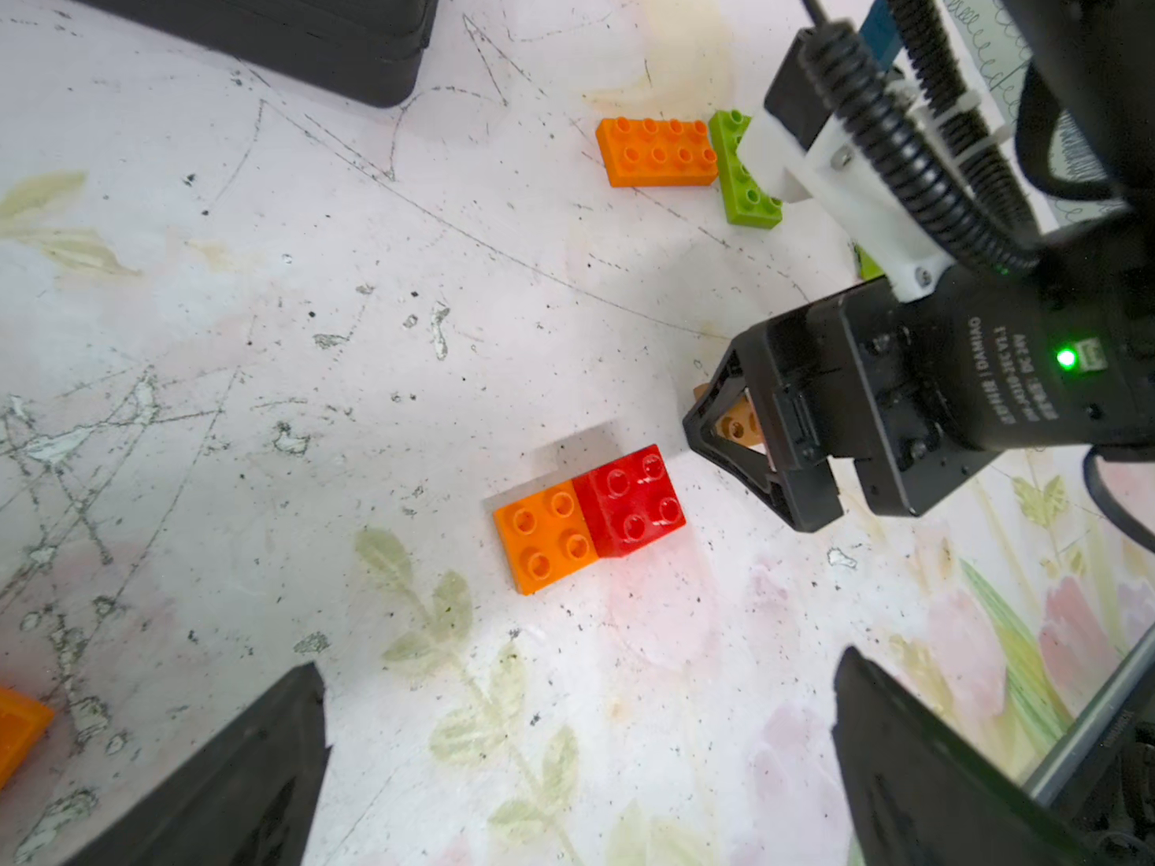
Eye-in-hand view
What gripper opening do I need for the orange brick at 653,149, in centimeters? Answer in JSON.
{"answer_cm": 3}

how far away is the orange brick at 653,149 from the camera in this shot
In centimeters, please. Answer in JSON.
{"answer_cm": 27}

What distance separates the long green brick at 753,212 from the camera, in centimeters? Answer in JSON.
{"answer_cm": 29}

